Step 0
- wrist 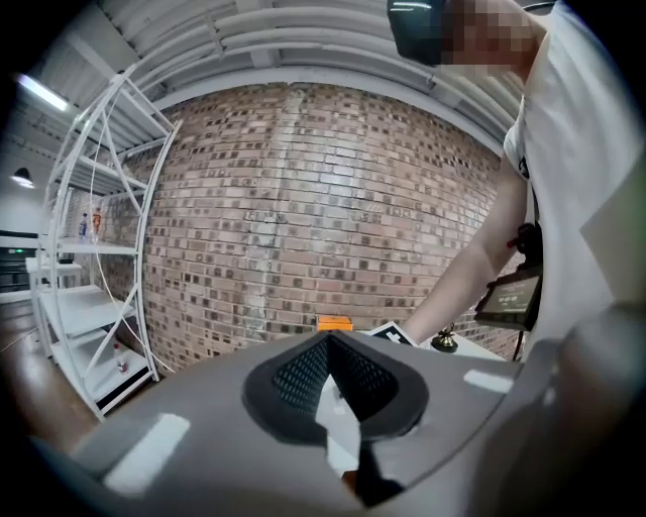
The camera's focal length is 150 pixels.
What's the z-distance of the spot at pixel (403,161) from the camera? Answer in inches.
31.2 in.
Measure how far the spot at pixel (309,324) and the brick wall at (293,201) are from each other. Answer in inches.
25.0 in.
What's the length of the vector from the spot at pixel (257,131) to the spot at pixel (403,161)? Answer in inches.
36.2 in.
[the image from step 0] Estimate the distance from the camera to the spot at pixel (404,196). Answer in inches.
30.9 in.
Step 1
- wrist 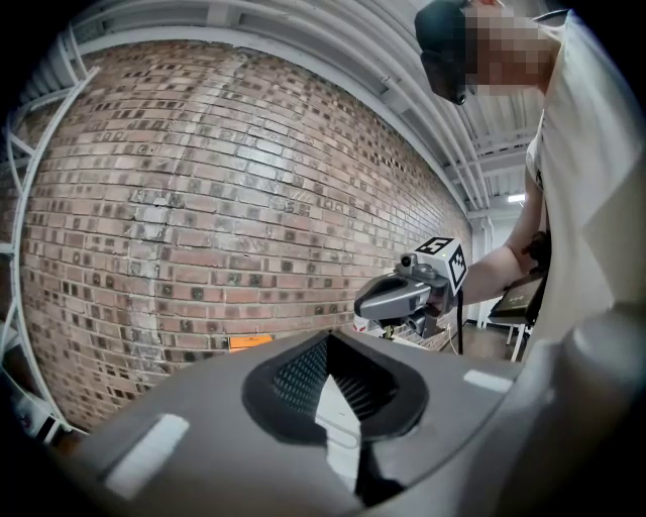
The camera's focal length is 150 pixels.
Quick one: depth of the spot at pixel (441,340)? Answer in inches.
63.1 in.
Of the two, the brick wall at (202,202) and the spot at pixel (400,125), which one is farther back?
The spot at pixel (400,125).
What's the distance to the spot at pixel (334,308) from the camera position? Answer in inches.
28.5 in.
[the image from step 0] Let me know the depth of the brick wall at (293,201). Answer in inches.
29.3 in.
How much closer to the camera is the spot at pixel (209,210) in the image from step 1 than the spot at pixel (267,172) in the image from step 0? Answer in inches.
11.5 in.
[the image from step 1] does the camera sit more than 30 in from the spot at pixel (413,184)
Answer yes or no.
Yes.
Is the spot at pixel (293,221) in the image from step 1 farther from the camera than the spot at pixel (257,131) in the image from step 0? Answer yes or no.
No.
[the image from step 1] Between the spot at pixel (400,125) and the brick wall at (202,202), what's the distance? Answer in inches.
69.7 in.
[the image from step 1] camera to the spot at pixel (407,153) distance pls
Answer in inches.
46.1 in.
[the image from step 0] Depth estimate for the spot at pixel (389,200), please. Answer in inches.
30.7 in.
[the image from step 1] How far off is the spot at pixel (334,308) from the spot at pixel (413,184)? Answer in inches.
50.0 in.
